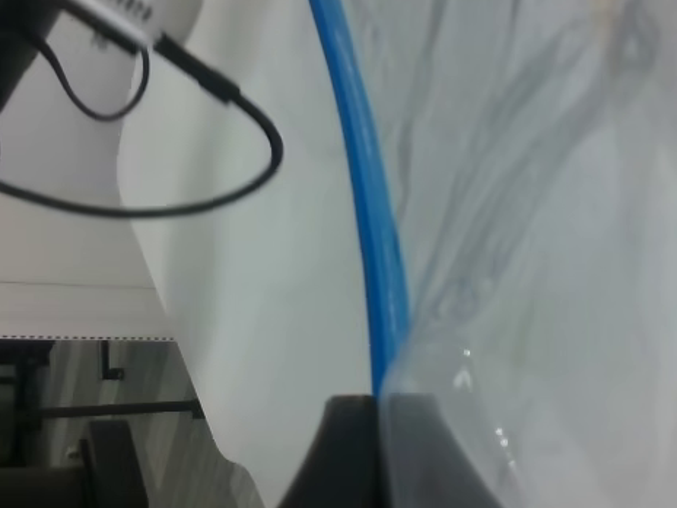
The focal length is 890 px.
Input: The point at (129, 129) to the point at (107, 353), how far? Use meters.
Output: roughly 2.421 m
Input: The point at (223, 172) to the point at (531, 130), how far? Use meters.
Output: roughly 0.257 m
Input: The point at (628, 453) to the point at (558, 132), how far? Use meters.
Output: roughly 0.099 m
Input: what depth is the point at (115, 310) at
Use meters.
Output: roughly 1.409 m
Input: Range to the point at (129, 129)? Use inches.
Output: roughly 27.3 in
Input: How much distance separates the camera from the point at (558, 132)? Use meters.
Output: roughly 0.279 m
